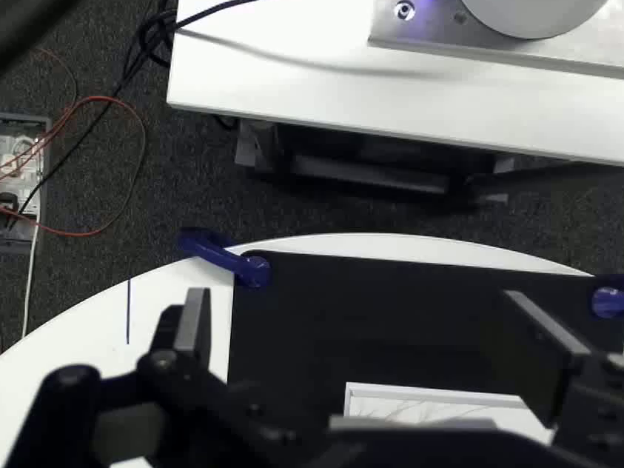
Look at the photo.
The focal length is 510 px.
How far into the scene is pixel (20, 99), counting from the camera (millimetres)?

1199 millimetres.

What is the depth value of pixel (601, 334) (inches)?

Estimated at 20.3 inches.

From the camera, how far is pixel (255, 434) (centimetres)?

Somewhere near 8.4 centimetres.

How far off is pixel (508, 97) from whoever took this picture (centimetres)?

Maybe 48.1 centimetres.

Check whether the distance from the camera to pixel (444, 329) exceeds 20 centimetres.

yes

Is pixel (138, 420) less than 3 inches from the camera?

no

